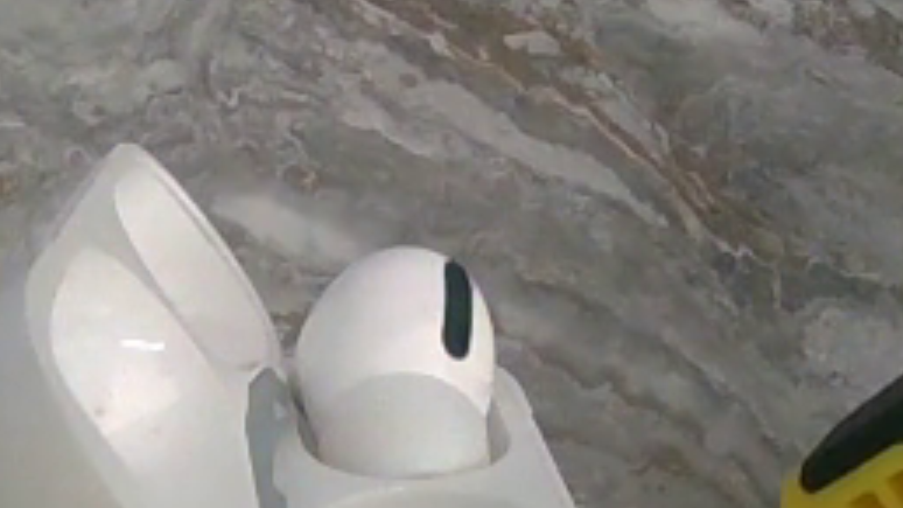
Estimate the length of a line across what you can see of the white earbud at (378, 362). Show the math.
Physical size ~ 1.4 cm
Endpoints: (295, 362), (491, 362)
Size in the image = 491 - 295 = 196 px
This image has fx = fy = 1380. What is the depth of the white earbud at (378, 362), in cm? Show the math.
Depth = focal length * physical size / size in the image = 1380 * 1.4 / 196 = 9.9 cm
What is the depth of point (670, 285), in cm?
33.5
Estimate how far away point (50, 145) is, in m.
0.282
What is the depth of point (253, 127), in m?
0.306
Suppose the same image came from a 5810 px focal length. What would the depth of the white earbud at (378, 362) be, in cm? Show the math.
Depth = focal length * physical size / size in the image = 5810 * 1.4 / 196 = 41.5 cm
